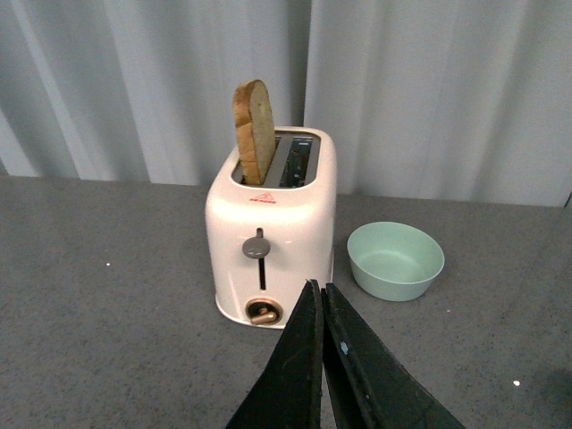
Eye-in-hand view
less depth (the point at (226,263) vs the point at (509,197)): point at (226,263)
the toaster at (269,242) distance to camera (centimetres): 30.6
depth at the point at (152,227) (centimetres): 57.1
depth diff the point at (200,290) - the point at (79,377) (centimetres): 10.0
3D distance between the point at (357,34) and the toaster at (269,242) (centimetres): 36.7
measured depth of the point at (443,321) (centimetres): 41.1
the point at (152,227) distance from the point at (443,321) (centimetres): 44.1
